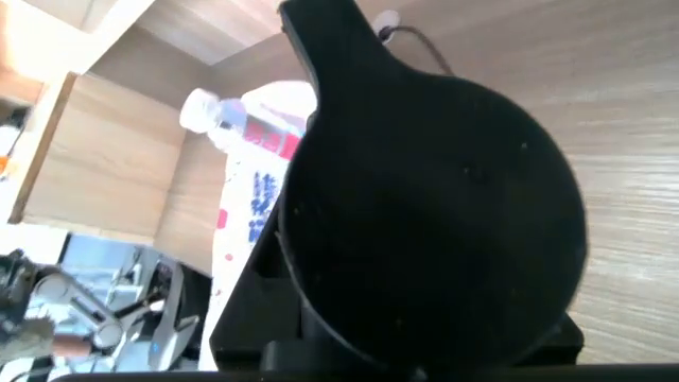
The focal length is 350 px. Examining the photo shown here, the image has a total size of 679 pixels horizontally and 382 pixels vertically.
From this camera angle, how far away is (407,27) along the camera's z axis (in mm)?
435

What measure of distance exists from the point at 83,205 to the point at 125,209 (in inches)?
3.17

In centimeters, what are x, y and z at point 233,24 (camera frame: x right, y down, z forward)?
(-19.9, -31.8, 66.6)

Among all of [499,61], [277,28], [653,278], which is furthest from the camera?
[277,28]

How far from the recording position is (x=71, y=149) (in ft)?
2.365

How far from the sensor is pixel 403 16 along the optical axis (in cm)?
45.1

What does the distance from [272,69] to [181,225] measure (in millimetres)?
382

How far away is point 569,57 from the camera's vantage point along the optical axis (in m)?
0.297

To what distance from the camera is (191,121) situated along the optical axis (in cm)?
33.8

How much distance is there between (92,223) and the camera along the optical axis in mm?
752

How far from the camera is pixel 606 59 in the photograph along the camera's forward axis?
0.909 feet

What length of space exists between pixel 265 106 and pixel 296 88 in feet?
0.147

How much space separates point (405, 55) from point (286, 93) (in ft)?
0.511

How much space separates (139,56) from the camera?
0.773 metres

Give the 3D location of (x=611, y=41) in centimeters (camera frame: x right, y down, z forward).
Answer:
(22.2, -12.0, 27.8)

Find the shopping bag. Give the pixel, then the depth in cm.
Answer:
(249,202), 42.9 cm

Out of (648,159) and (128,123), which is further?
(128,123)

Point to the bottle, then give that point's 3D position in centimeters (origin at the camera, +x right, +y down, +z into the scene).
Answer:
[239, 117], at (-10.0, -7.4, 35.5)

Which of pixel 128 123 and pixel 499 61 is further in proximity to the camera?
pixel 128 123
